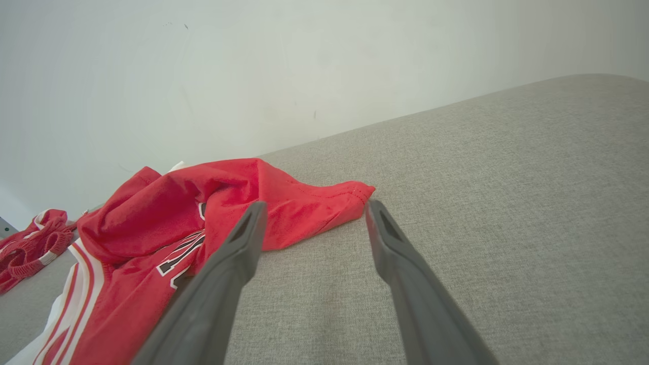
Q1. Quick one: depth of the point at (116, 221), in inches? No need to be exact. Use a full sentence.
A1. From where the picture was taken, the point at (116, 221) is about 9 inches away.

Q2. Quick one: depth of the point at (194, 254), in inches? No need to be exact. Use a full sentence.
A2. From where the picture was taken, the point at (194, 254) is about 8 inches away.

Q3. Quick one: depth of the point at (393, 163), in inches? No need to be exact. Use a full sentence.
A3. From where the picture was taken, the point at (393, 163) is about 11 inches away.

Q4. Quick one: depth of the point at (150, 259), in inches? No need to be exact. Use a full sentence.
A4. From where the picture was taken, the point at (150, 259) is about 9 inches away.

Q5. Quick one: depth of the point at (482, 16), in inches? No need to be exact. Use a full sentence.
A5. From where the picture was taken, the point at (482, 16) is about 17 inches away.

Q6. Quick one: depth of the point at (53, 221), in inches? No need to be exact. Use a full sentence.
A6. From where the picture was taken, the point at (53, 221) is about 16 inches away.

